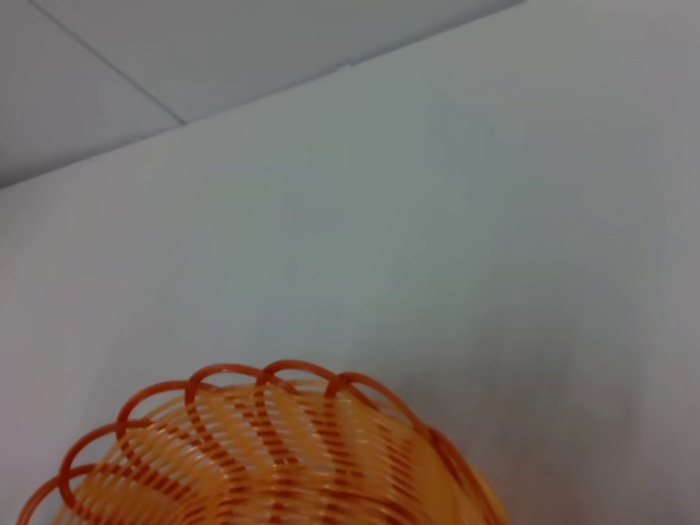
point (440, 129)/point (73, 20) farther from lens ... point (73, 20)
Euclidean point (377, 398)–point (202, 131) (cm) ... 31.5
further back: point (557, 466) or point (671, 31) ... point (671, 31)
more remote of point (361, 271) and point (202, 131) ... point (202, 131)
